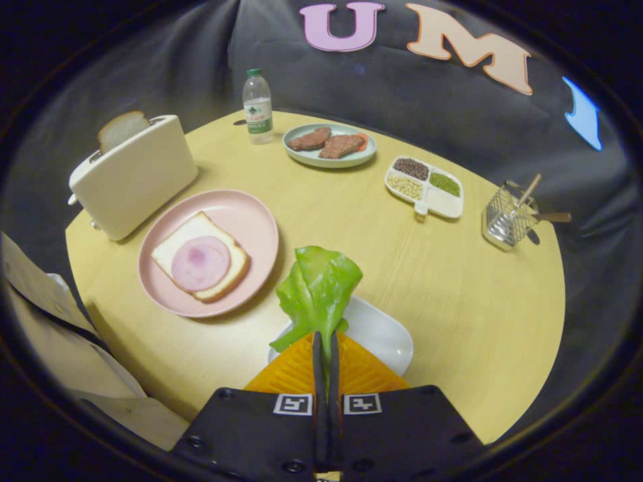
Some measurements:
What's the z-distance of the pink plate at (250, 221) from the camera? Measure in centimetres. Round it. about 31 cm
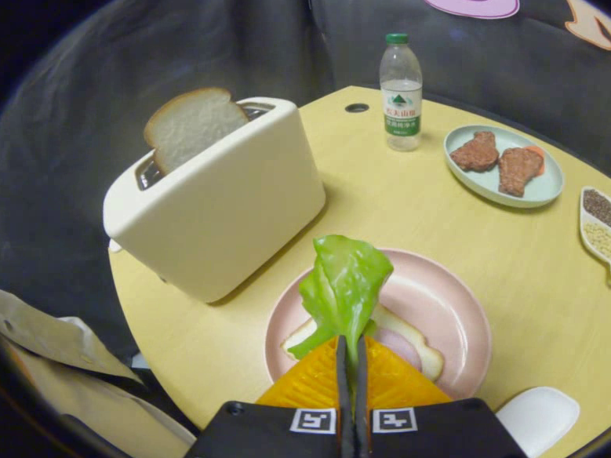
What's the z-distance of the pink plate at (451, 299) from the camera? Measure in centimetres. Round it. about 20 cm
